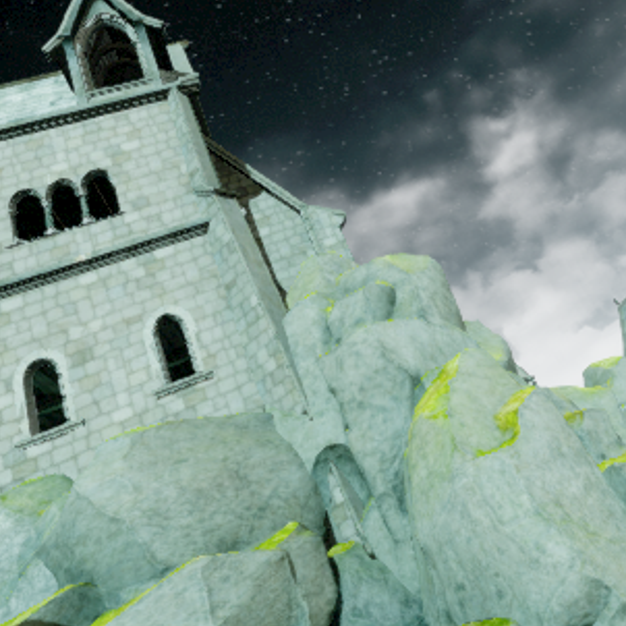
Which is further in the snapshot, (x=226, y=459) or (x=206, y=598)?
(x=226, y=459)

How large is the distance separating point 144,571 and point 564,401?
8834mm

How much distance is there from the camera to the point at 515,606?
10.8 meters

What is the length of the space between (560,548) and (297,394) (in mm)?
7881

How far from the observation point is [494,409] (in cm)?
1268

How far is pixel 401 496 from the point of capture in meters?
15.1

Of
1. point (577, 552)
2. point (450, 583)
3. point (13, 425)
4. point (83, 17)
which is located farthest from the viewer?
point (83, 17)

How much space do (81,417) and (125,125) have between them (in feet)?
29.1

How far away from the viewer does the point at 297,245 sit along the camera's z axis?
22.8 metres

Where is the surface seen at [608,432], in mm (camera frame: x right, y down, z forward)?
(5953, 2351, 13130)

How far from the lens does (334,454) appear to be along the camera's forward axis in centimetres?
1612

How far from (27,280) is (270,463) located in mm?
8506

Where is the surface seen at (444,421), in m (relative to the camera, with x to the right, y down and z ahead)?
(2.45, 1.89, 12.31)

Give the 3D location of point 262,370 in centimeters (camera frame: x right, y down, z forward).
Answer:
(-113, 129, 1787)

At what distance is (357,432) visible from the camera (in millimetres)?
15505

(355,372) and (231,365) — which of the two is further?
(231,365)

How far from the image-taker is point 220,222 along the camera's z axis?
19.3 meters

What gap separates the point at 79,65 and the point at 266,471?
15191mm

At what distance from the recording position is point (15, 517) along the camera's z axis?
1617 centimetres

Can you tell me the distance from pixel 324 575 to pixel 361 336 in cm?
475

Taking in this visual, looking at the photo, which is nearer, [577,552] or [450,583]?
[577,552]

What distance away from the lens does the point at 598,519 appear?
1124cm

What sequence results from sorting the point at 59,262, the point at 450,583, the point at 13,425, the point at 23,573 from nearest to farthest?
the point at 450,583 → the point at 23,573 → the point at 13,425 → the point at 59,262
